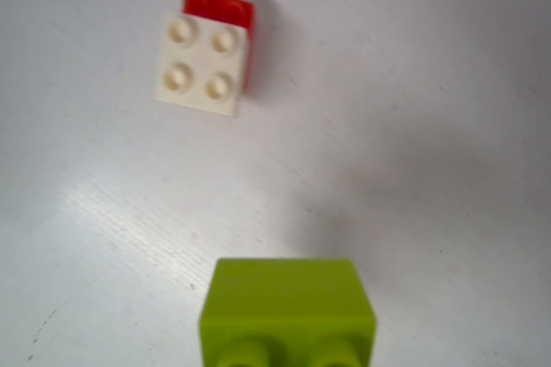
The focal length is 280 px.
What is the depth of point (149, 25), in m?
0.14
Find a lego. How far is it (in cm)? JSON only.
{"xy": [204, 45], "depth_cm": 10.7}
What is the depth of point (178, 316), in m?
0.17
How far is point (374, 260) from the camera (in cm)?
16.9
